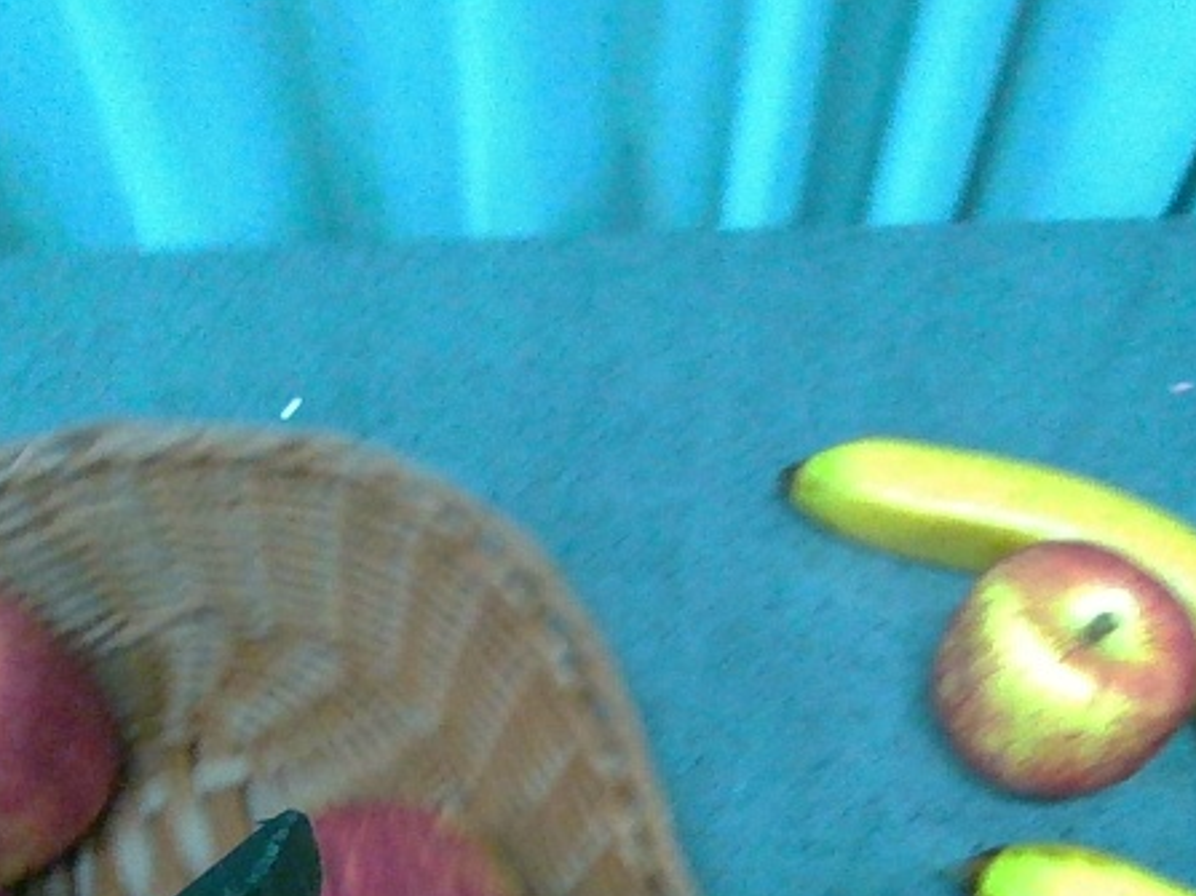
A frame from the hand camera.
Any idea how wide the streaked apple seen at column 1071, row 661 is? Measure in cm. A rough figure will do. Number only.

7

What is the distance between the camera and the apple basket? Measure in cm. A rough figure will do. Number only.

32

